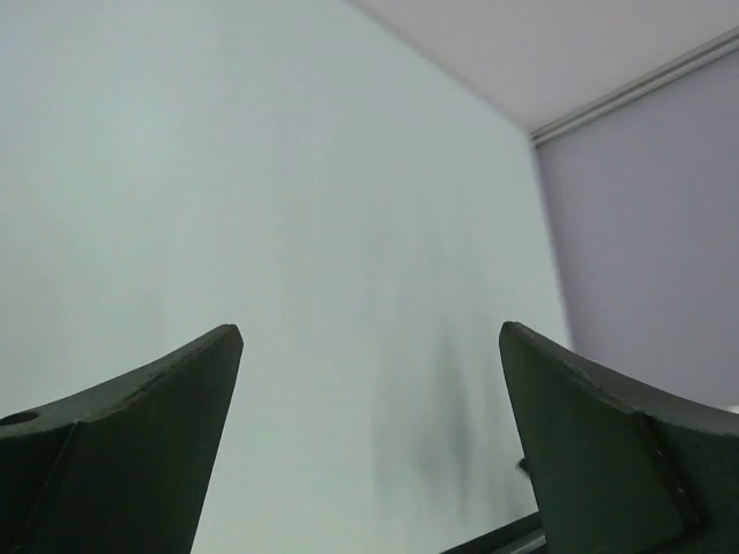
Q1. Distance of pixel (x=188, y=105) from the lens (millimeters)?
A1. Approx. 399 millimeters

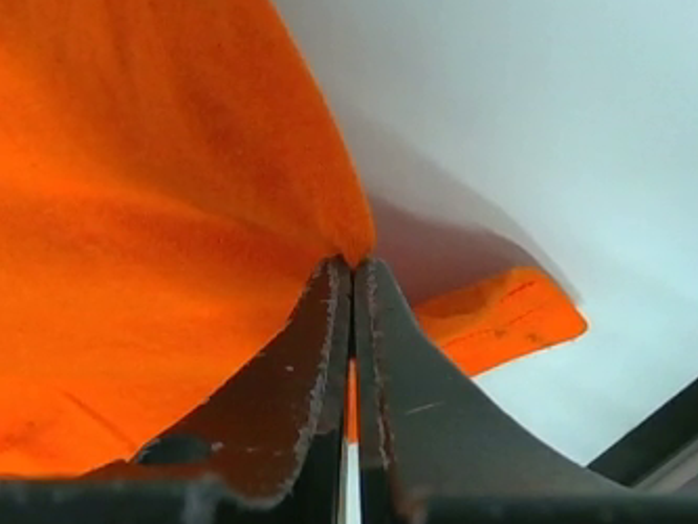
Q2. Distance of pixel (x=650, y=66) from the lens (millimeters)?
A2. Approx. 182 millimeters

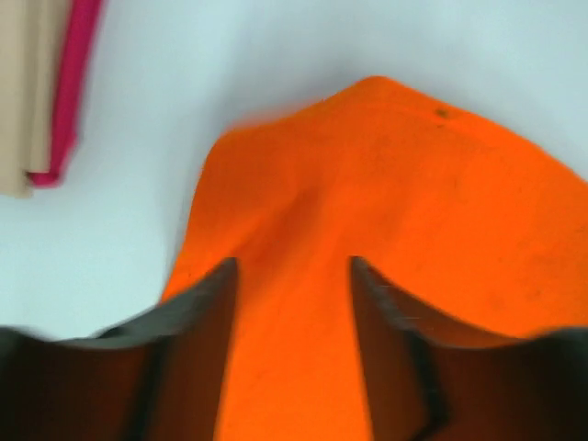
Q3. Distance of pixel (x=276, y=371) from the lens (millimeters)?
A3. Approx. 235 millimeters

